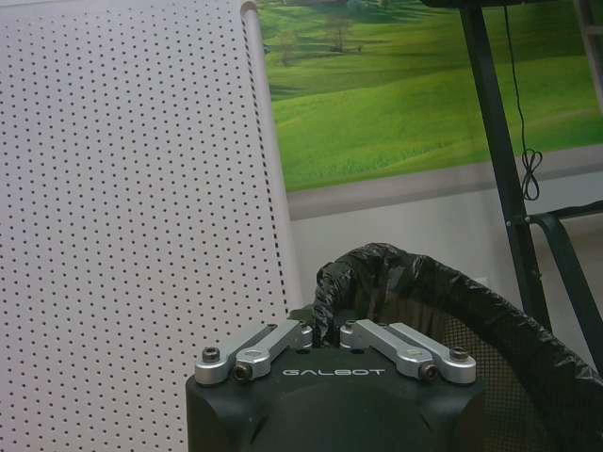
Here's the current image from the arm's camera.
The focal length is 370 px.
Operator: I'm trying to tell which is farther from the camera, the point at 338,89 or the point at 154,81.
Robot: In this photo, of the point at 338,89 and the point at 154,81, the more distant one is the point at 338,89.
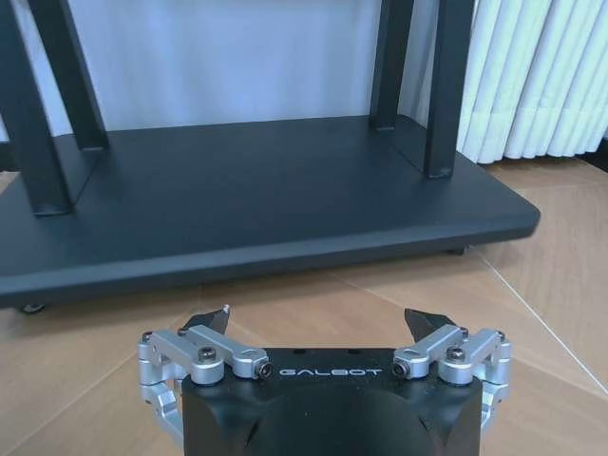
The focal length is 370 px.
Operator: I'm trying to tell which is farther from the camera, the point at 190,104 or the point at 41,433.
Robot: In this photo, of the point at 190,104 and the point at 41,433, the more distant one is the point at 190,104.
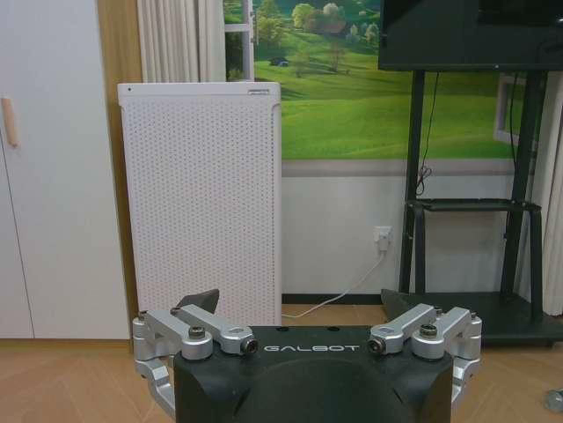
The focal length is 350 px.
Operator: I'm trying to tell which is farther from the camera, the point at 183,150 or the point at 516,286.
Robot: In this photo, of the point at 183,150 and the point at 516,286, the more distant one is the point at 516,286.
